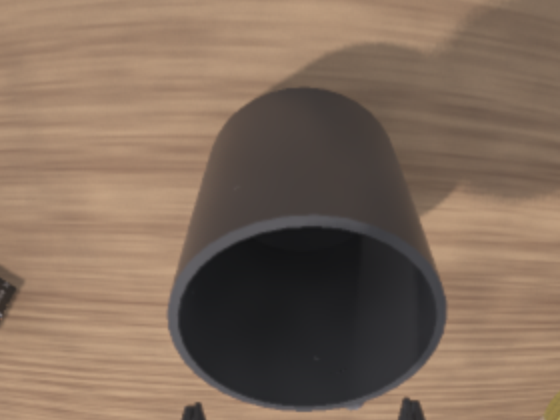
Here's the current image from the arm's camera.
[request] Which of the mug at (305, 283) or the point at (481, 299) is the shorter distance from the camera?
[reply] mug at (305, 283)
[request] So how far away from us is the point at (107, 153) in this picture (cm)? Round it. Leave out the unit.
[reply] 21
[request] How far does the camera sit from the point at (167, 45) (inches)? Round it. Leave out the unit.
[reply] 7
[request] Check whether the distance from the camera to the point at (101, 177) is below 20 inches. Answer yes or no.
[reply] Yes.
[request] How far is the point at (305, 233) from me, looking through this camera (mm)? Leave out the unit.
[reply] 223
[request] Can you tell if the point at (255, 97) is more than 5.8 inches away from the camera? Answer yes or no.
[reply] Yes.
